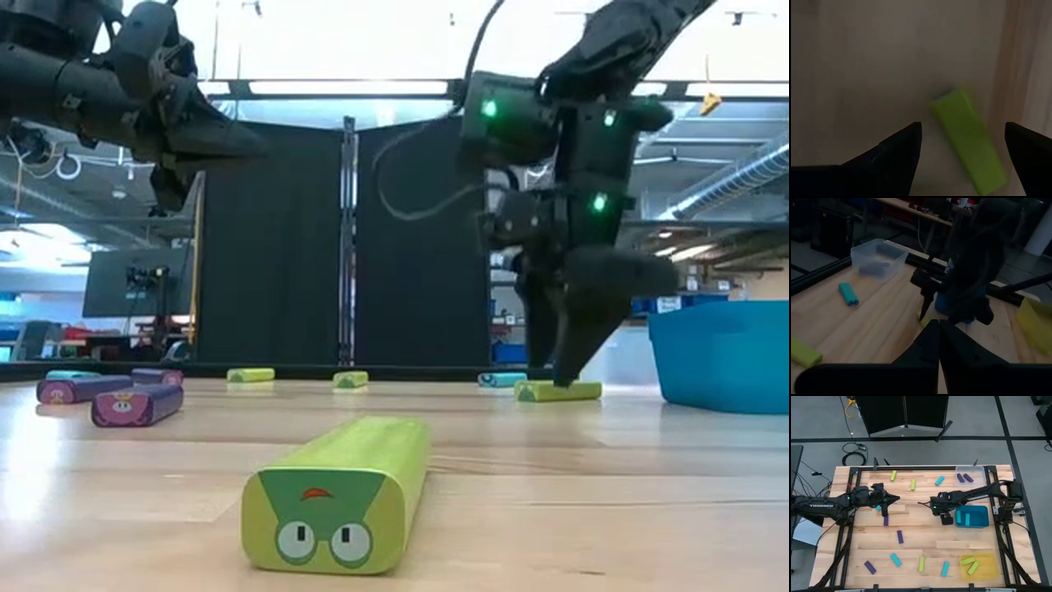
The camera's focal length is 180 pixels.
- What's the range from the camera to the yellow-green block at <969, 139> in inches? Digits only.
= 4.3
